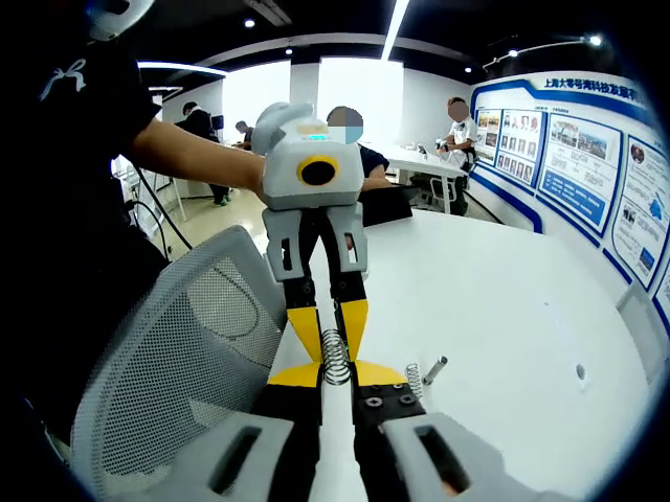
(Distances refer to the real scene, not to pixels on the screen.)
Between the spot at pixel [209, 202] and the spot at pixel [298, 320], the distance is 3.643 meters.
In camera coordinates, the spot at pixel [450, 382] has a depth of 0.245 meters.
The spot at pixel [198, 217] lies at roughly 2.549 meters from the camera.
